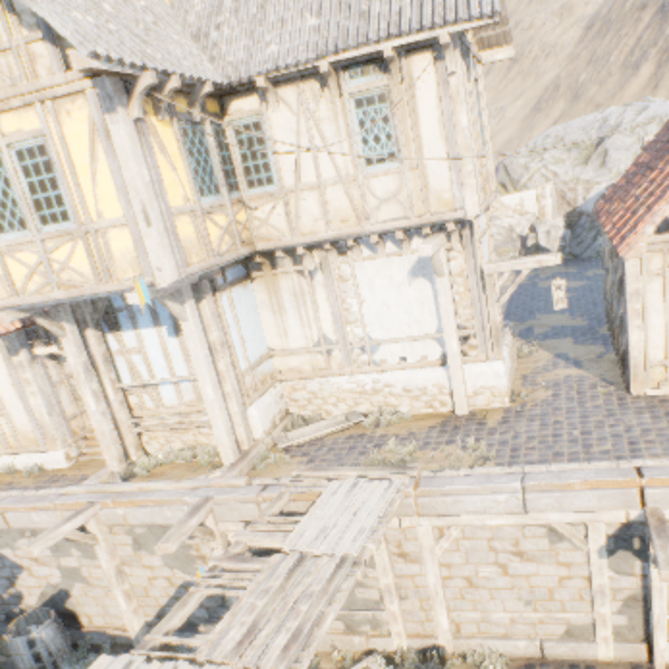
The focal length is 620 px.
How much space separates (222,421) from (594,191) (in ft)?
68.9

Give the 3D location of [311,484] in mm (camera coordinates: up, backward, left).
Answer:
(-2680, -10725, 366)

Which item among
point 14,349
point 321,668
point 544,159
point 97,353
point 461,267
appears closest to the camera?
point 321,668

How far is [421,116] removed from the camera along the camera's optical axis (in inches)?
444

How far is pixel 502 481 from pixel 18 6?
9841 mm

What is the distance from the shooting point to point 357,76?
11.5 metres

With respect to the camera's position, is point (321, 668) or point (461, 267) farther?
point (461, 267)

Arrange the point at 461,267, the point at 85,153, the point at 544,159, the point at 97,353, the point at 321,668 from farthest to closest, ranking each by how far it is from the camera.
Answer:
the point at 544,159, the point at 97,353, the point at 461,267, the point at 321,668, the point at 85,153

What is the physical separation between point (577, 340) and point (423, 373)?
543 cm

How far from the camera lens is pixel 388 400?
529 inches

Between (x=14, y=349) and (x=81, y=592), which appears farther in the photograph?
(x=14, y=349)

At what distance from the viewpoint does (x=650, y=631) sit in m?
9.11

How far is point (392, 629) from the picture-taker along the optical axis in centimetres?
1073

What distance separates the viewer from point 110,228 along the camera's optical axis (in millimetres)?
10320

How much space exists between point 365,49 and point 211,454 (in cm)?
832

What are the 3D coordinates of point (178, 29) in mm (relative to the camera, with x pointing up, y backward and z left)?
(5574, -12524, 2803)

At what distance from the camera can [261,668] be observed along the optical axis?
654cm

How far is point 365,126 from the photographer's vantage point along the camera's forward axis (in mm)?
11649

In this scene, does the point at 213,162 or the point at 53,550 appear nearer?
the point at 213,162

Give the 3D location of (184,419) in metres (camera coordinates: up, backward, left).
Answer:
(-1.90, -13.61, 3.17)

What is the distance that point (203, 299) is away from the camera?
1209 centimetres

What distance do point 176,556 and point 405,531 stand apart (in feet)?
15.5

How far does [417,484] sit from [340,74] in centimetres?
733
